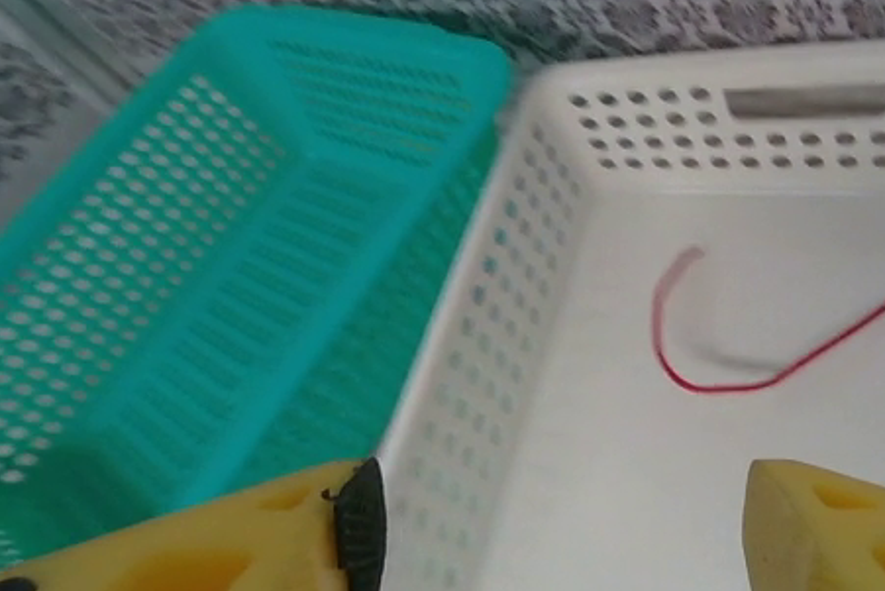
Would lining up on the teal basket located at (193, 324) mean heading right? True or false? False.
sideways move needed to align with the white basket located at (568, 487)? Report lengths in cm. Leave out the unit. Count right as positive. 0.5
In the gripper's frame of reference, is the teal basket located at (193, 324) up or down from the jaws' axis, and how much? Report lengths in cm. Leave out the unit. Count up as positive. -20.2
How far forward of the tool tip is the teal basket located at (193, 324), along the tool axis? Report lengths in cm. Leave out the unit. 33.1
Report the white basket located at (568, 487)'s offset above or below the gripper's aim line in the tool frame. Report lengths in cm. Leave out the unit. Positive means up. -18.0
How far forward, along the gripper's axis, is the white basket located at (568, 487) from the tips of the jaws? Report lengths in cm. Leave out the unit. 17.7
